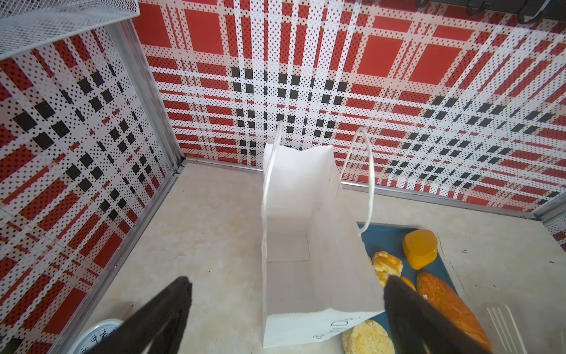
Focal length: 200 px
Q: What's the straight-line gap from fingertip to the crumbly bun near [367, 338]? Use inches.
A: 13.7 in
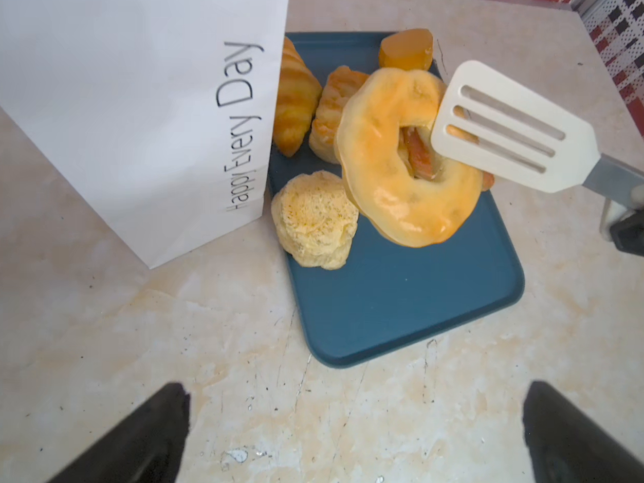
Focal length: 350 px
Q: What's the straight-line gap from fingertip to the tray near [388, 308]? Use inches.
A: 10.9 in
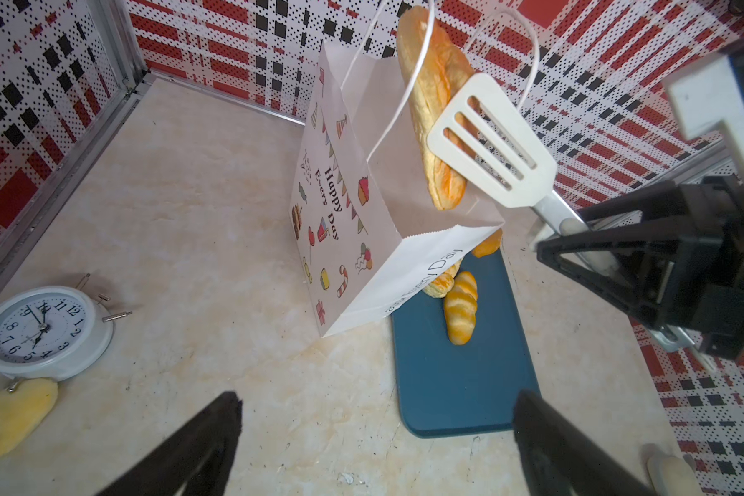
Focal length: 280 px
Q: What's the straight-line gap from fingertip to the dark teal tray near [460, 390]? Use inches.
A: 16.2 in
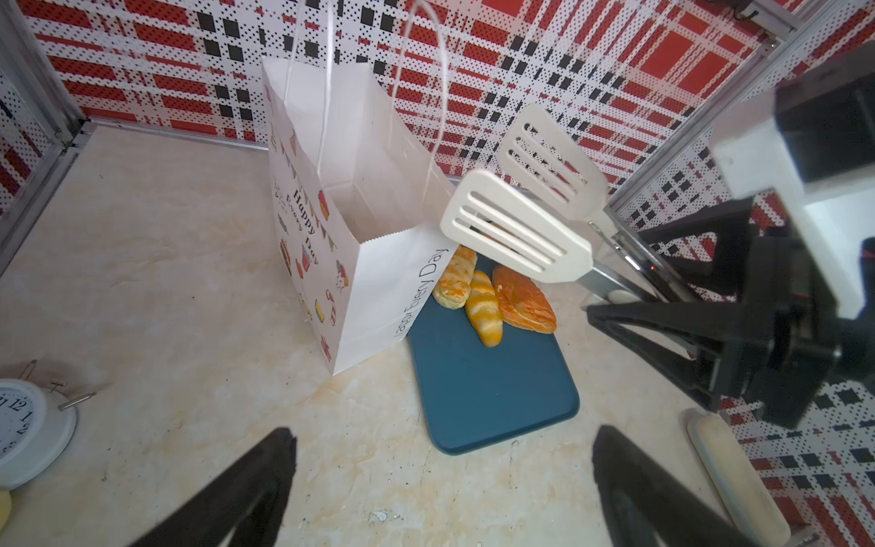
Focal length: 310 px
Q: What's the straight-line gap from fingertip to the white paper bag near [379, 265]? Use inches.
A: 6.7 in
